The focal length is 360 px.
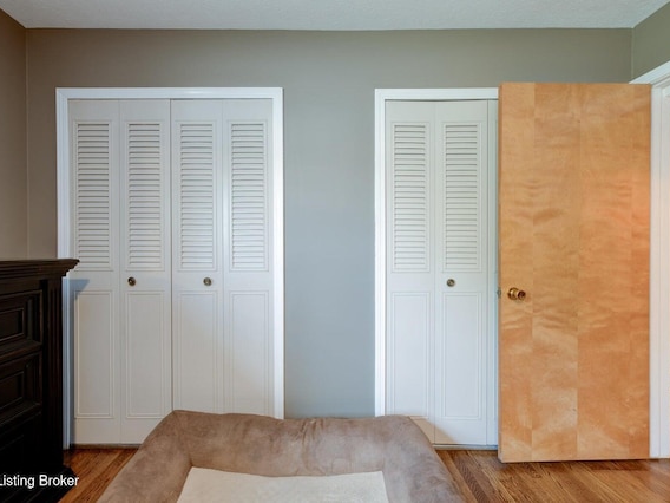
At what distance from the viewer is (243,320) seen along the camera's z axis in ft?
6.99

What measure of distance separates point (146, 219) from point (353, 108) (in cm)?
139

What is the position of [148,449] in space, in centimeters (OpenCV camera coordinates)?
(-85, 89, 161)

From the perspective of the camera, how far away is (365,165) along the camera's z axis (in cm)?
215

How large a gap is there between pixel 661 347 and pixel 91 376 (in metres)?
3.26

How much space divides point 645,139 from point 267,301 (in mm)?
2308

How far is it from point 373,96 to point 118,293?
1907mm

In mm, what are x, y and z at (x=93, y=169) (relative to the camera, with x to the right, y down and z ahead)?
(-1429, -485, 2095)

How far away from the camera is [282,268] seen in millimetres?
2137

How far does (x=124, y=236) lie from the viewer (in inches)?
82.8

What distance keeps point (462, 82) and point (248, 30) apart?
130cm

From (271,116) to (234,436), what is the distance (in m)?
1.77

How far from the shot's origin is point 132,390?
2107 mm

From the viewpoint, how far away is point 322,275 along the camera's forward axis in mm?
2155

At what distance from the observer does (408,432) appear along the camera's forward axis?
177cm

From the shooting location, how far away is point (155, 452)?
5.26 ft

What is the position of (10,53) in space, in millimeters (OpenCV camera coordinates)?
(-1819, -1105, 1967)

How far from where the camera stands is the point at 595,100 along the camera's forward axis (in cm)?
202
